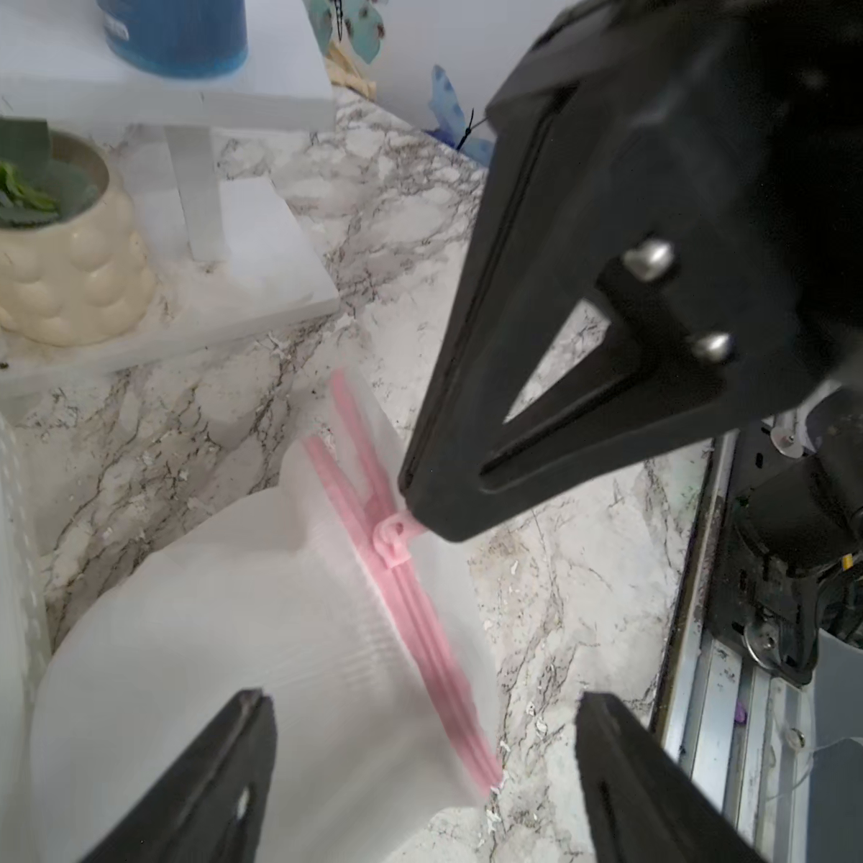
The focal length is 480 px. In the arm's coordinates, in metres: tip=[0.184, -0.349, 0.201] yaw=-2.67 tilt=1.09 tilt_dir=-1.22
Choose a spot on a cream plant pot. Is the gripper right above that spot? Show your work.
Cream plant pot: at (56, 277)
Where the gripper would land: (345, 765)
Error right in the picture ≈ -0.182 m
Error up in the picture ≈ 0.209 m
Picture right, in the arm's axes = (cos(yaw), sin(yaw)) = (cos(-2.67), sin(-2.67)) = (-0.891, -0.454)
Picture up, in the arm's axes = (-sin(yaw), cos(yaw)) = (0.454, -0.891)
Move = error right * picture right + error up * picture up = -0.182 * (-0.891, -0.454) + 0.209 * (0.454, -0.891) = (0.257, -0.104) m
Goal = tip + move = (0.184, -0.349) + (0.257, -0.104) = (0.441, -0.453) m
Length of the move = sqrt(0.257^2 + (-0.104)^2) = 0.277 m
Lined up (within 0.02 m)? 0.277 >= 0.02, so no
